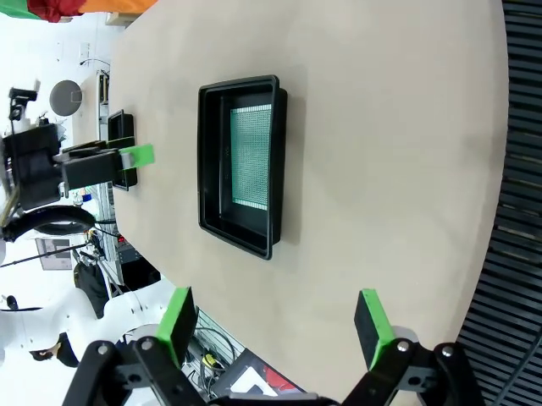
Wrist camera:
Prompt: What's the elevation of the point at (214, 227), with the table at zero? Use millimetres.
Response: About 28 mm

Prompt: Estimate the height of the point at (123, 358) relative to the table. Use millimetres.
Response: About 219 mm

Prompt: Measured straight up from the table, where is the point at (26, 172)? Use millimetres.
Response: About 247 mm

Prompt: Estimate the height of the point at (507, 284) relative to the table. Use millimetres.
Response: About 22 mm

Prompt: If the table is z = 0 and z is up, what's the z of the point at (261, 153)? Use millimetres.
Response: About 0 mm

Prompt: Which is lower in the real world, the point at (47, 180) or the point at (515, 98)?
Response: The point at (515, 98)

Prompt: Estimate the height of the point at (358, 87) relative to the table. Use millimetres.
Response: About 0 mm

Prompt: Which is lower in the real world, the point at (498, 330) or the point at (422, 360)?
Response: The point at (498, 330)

